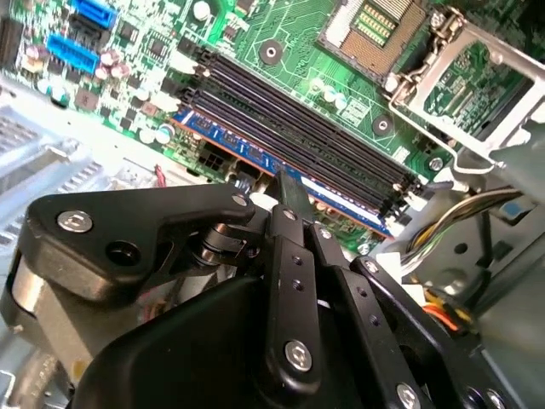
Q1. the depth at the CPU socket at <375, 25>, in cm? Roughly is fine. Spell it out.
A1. Seventeen centimetres

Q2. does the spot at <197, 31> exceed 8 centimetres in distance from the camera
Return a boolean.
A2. True

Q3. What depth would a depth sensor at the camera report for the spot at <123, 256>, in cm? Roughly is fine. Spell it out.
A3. Seven centimetres

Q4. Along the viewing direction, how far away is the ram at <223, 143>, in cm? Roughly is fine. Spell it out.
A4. Seventeen centimetres

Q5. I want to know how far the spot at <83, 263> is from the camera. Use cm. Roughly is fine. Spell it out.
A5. Six centimetres

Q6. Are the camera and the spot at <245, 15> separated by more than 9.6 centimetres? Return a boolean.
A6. True

